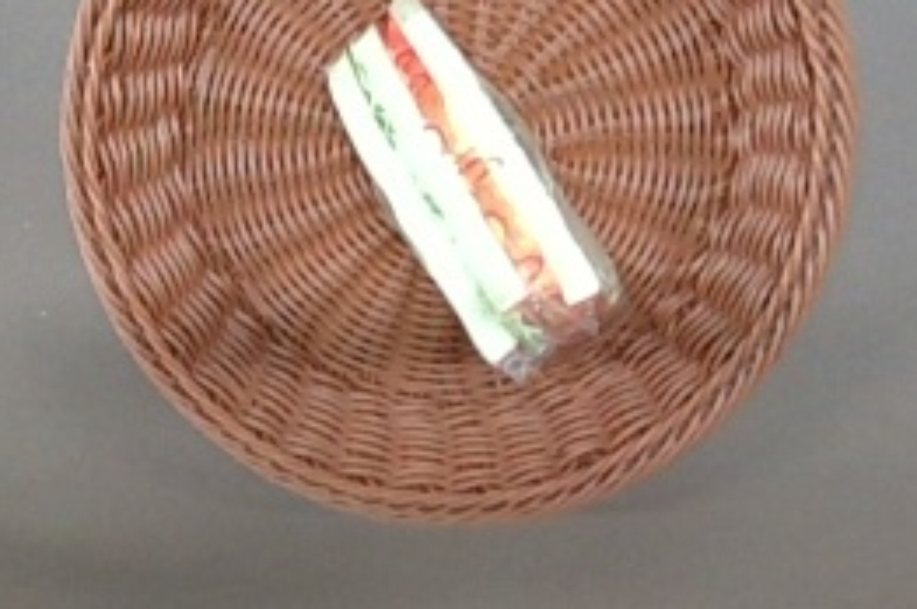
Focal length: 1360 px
In the real scene, the basket at (187, 278) and the sandwich at (463, 197) are separated by 5.5 in, point to point.
The basket lies at roughly 21.9 in from the camera.
From the viewpoint of this photo, the sandwich is 18.5 in away.
The span of the sandwich from edge to edge is 2.1 in.
